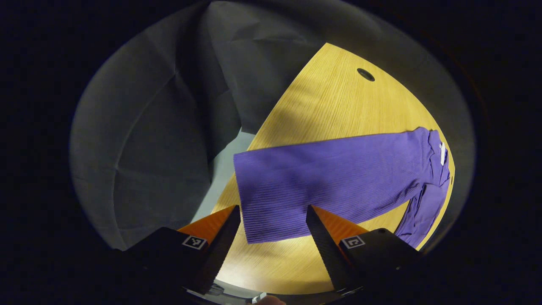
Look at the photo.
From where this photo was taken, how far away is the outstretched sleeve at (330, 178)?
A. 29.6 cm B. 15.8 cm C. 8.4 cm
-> B
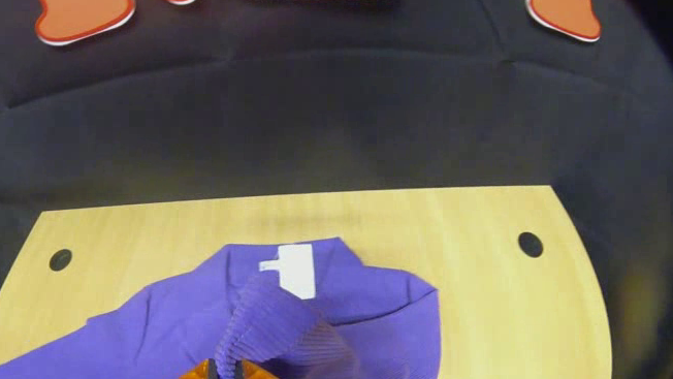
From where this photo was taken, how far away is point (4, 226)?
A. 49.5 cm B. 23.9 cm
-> A
